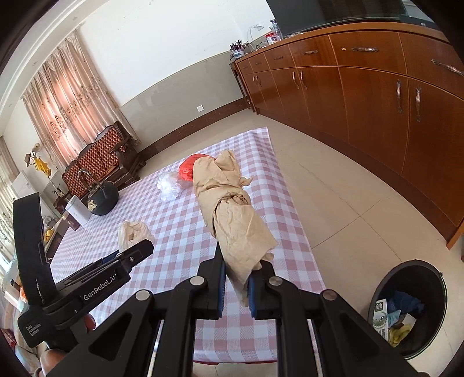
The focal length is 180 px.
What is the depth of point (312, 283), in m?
0.17
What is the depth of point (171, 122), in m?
2.37
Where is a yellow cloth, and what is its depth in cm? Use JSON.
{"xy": [245, 240], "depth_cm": 9.9}
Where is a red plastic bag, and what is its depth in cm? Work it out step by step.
Position in the image: (186, 169)
Edges: (181, 178), (201, 153)
Size in pixels = √((201 − 181)² + (178 − 153)²) = 32 px
Actual size ≈ 6.7 cm
Distance = focal length × actual size ÷ size in pixels = 180 × 6.7 ÷ 32 = 37.7 cm
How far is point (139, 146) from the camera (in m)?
2.43
